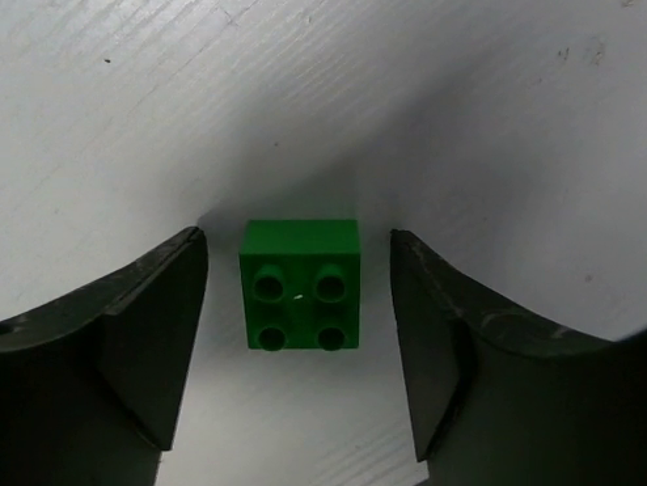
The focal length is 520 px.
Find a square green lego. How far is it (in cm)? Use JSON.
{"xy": [300, 263], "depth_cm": 13.4}
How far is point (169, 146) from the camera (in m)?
0.142
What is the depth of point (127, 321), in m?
0.088
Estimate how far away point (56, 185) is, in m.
0.147
